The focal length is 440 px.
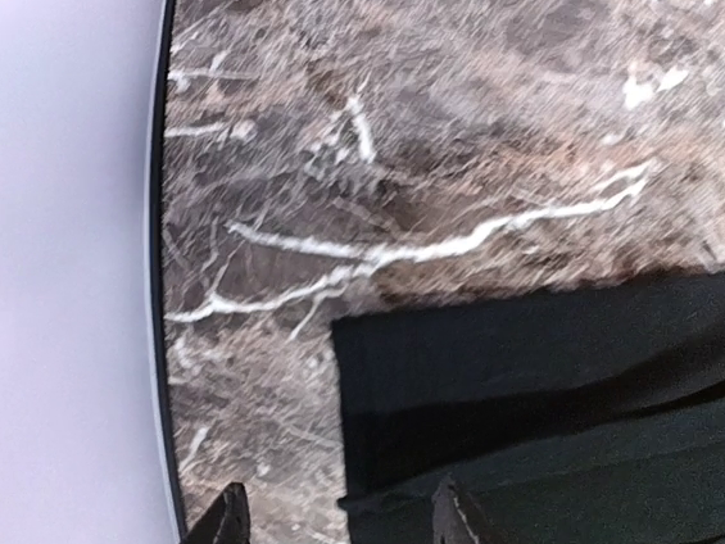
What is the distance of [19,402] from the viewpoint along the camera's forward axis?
18.4 cm

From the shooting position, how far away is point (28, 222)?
0.199 metres

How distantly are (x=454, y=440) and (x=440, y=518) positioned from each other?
133mm

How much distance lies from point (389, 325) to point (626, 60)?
193mm

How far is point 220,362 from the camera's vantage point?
24.7cm

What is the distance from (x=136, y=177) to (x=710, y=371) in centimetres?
37.0

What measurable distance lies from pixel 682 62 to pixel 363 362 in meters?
0.244

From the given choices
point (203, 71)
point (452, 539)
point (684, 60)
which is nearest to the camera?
point (452, 539)

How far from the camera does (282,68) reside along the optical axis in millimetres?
237

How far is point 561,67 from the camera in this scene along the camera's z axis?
0.199m

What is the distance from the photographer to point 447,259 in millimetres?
216

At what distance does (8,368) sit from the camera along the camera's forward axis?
0.590 feet

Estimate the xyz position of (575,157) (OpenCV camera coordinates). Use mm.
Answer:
(108, -57, 199)

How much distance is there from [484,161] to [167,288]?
7.85 inches

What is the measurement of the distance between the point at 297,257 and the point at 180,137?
0.113m

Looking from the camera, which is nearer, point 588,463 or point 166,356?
point 588,463

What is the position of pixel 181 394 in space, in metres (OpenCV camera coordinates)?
(-0.113, 0.078, 0.255)

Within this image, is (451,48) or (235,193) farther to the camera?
(235,193)

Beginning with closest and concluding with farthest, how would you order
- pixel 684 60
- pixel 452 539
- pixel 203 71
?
pixel 452 539
pixel 684 60
pixel 203 71

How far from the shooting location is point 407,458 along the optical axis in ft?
0.712

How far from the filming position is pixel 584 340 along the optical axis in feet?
0.644

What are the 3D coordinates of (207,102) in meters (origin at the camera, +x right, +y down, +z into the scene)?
(-0.096, -0.107, 0.250)
